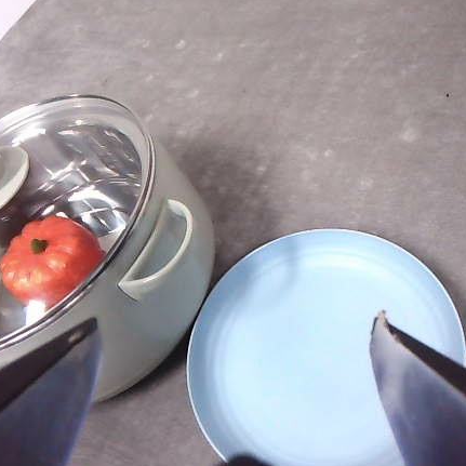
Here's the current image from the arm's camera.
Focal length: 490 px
Question for the scene: gripper goes 10cm ahead in its facing direction — is the blue plate at x=319, y=358 still beyond it? Reply YES or NO. YES
How far laterally do the gripper fingers have to travel to be aligned with the blue plate at x=319, y=358? Approximately 6.3cm right.
I'm the arm. In my wrist camera, how far is the blue plate at x=319, y=358 above or below where I'm pointing? Just 14.6cm down.
